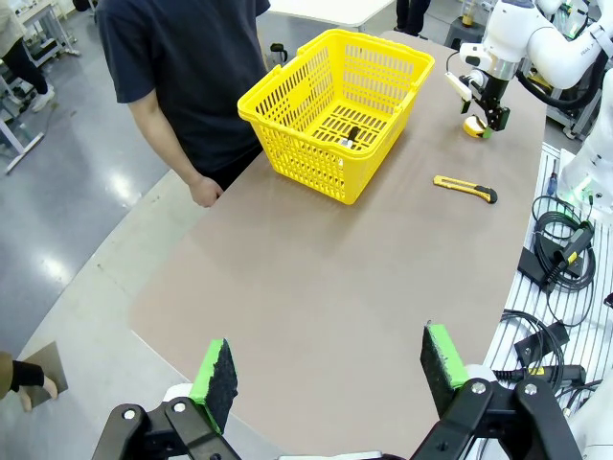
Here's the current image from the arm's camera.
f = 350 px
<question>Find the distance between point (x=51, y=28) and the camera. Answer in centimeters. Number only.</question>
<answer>288</answer>
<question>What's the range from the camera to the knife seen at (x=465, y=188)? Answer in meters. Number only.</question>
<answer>0.67</answer>
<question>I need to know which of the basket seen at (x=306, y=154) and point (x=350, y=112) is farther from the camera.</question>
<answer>point (x=350, y=112)</answer>
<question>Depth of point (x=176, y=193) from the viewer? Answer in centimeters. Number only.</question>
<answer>186</answer>
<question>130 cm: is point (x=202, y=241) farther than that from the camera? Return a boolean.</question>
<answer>false</answer>
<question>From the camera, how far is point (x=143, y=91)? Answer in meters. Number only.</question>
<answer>0.66</answer>
